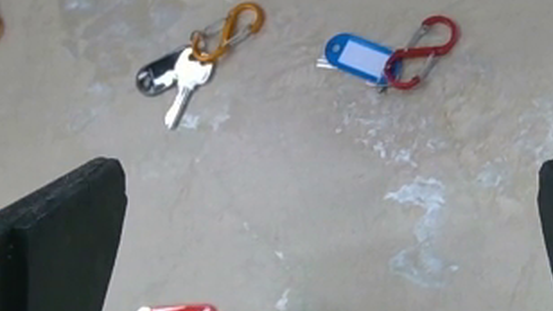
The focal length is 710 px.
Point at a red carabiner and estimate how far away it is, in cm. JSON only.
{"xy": [433, 53], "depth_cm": 40.6}
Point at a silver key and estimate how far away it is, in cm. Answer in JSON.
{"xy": [193, 72], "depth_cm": 45.2}
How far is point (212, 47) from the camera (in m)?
0.456
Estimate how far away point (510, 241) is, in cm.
36.9
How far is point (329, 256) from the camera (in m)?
0.396
